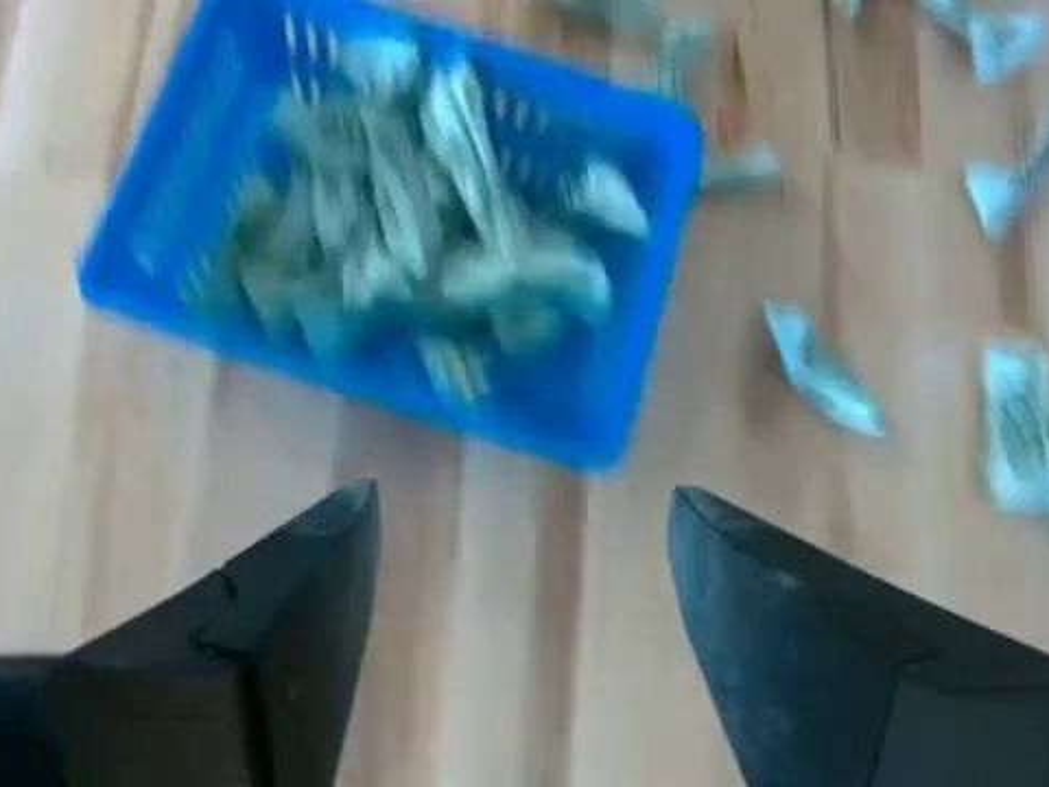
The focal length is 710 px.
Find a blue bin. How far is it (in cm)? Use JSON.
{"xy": [258, 47], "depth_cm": 22.0}
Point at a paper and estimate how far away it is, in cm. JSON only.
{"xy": [822, 381], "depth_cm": 24.9}
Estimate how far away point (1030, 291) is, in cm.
27.6
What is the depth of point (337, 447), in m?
0.238
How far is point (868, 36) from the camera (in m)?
0.291
